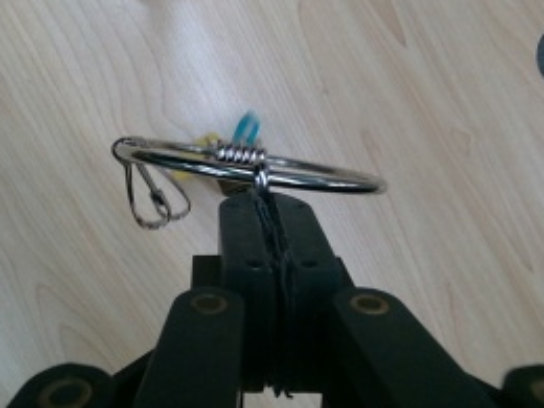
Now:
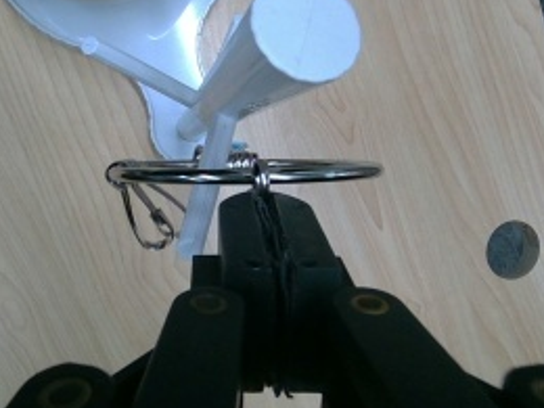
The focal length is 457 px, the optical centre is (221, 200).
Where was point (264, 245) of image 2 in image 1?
on the gripper
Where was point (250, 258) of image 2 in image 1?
on the gripper
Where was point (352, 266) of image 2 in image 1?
[379, 96]
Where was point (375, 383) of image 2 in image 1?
on the gripper
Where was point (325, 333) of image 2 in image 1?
on the gripper
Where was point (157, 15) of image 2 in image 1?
out of view
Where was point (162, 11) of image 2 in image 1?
out of view
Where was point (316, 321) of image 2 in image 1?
on the gripper
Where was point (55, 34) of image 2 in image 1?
out of view
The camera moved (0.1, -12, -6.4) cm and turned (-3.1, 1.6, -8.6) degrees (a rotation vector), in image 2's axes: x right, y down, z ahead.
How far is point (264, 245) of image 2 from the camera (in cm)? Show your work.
Match in image 1: it moves with the camera, so can't triangulate
Estimated depth ≈ 8.8 cm
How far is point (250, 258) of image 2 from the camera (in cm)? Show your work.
Match in image 1: it moves with the camera, so can't triangulate
Estimated depth ≈ 8.2 cm
